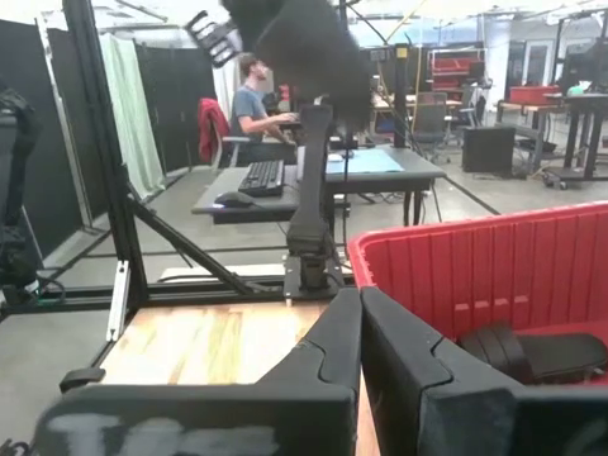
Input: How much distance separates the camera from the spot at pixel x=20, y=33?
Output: 327 cm
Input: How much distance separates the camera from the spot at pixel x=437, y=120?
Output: 494 cm
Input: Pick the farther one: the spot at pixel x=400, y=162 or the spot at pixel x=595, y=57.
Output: The spot at pixel x=595, y=57
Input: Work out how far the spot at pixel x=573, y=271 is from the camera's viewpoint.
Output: 62 cm
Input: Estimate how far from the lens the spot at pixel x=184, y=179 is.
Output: 534 cm
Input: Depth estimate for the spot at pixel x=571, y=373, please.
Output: 55 cm
